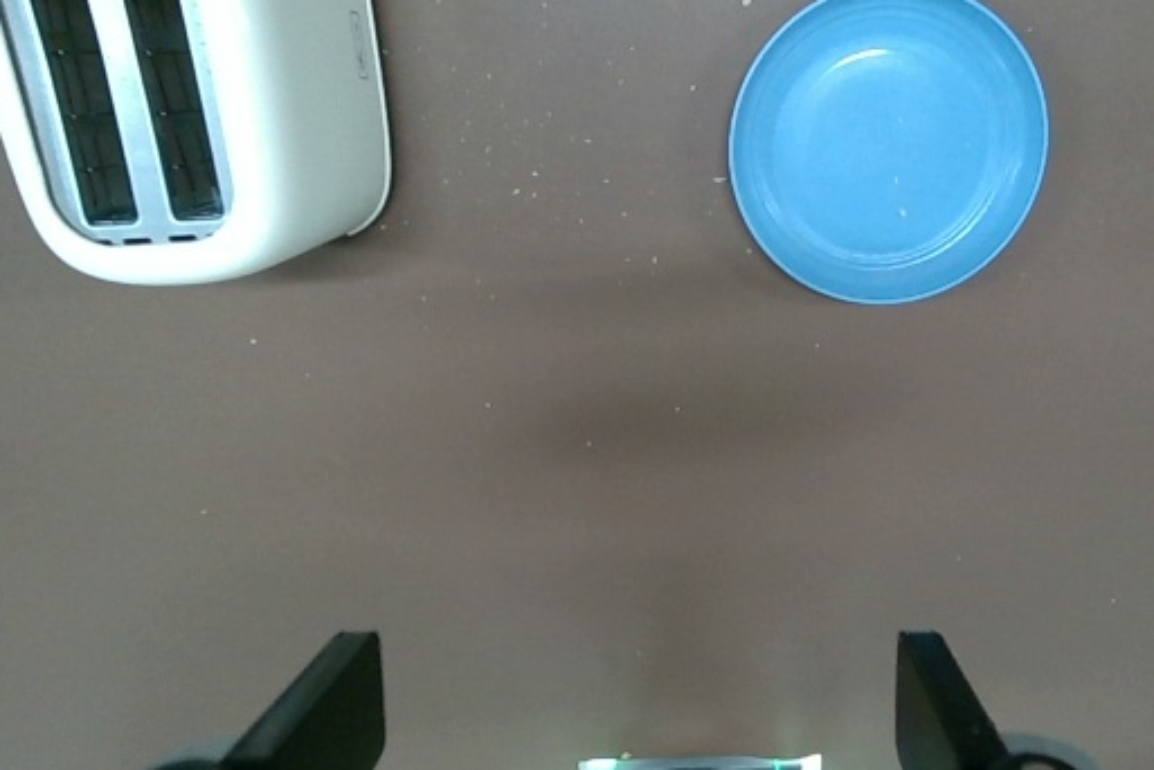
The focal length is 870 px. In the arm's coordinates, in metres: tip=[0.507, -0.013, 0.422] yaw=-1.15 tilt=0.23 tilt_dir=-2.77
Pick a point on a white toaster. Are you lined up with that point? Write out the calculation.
White toaster: at (174, 28)
Where the gripper would land: (689, 212)
Gap right in the picture ~ -0.246 m
Gap up in the picture ~ 0.121 m
Picture right, in the arm's axes = (cos(yaw), sin(yaw)) = (cos(-1.15), sin(-1.15)) = (0.408, -0.913)
Picture up, in the arm's axes = (-sin(yaw), cos(yaw)) = (0.913, 0.408)
Move = gap right * picture right + gap up * picture up = -0.246 * (0.408, -0.913) + 0.121 * (0.913, 0.408) = (0.010, 0.274) m
Target = tip + move = (0.507, -0.013) + (0.010, 0.274) = (0.517, 0.261) m
Distance to move = sqrt(0.010**2 + 0.274**2) = 0.274 m
Lined up (within 0.02 m)? 0.274 >= 0.02, so no
